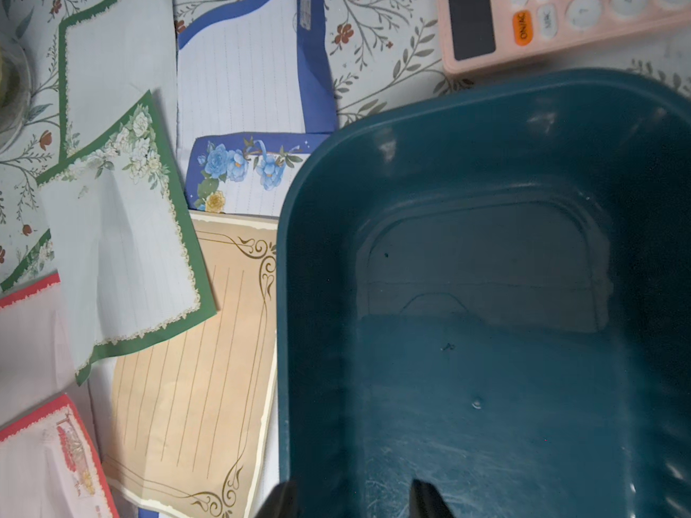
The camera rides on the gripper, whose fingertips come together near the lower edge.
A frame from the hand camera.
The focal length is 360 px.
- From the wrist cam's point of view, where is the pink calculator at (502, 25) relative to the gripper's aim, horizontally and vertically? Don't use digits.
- Seven centimetres to the right; twelve centimetres up
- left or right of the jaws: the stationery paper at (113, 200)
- Left
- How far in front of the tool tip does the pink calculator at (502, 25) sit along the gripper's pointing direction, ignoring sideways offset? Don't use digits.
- Sixteen centimetres
